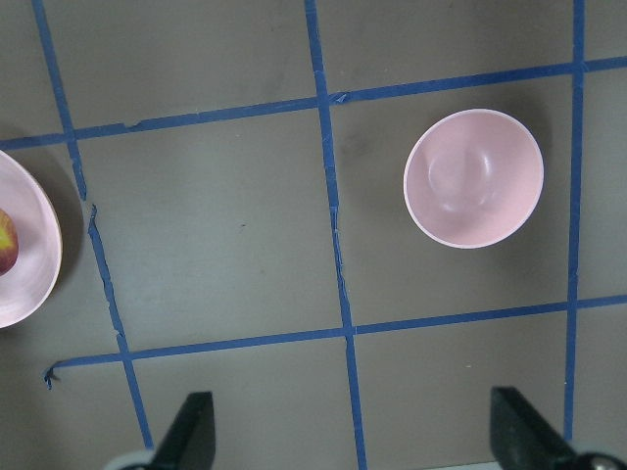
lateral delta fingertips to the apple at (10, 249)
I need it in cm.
31 cm to the left, roughly.

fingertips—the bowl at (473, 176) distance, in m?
I estimate 0.33 m.

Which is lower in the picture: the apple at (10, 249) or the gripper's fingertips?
The gripper's fingertips are lower in the picture.

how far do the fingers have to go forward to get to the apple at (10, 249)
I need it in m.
Roughly 0.28 m ahead of the tips.

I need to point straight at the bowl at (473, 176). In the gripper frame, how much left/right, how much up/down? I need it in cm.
Move the gripper 14 cm to the right and 9 cm up.

